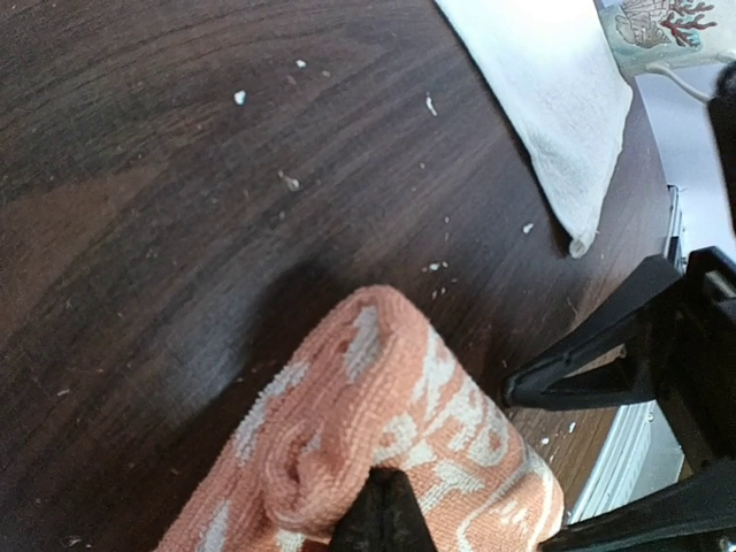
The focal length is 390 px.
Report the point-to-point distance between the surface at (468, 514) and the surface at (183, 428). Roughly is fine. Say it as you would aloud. three inches
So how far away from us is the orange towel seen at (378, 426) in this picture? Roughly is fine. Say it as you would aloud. three inches
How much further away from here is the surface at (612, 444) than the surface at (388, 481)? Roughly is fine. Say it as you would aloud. six inches
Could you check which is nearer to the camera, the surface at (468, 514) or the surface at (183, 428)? the surface at (183, 428)
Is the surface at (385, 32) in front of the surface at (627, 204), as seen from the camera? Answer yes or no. yes
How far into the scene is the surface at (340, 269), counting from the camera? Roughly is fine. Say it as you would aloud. four inches
